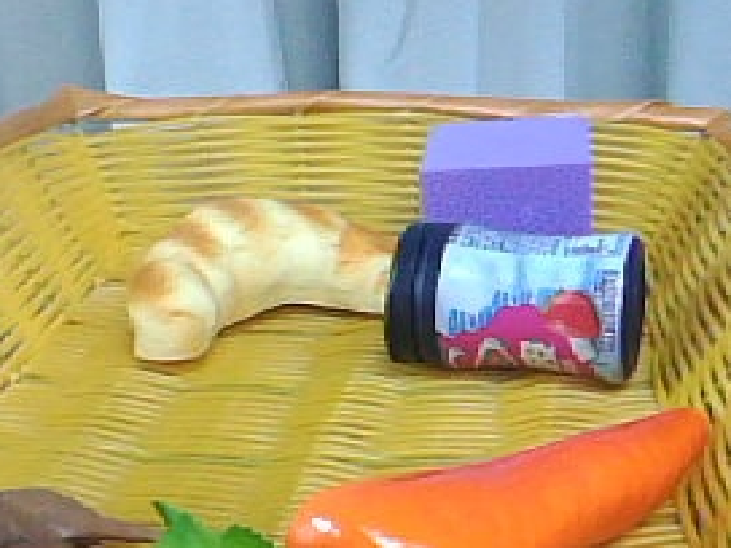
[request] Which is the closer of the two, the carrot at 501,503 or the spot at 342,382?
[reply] the carrot at 501,503
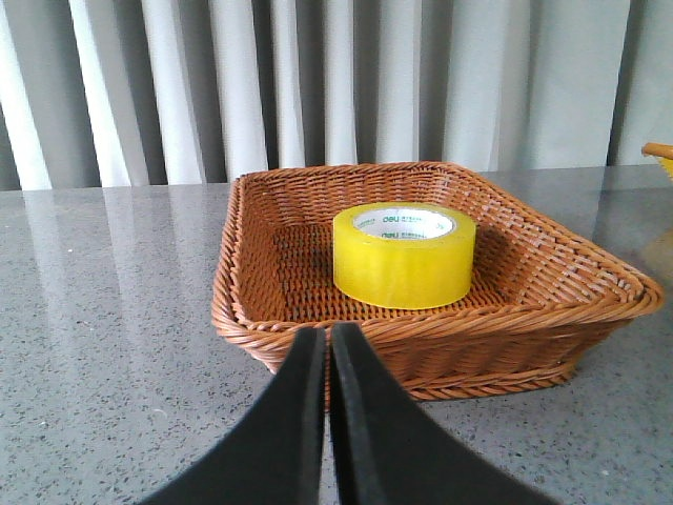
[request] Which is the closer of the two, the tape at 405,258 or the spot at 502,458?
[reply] the spot at 502,458
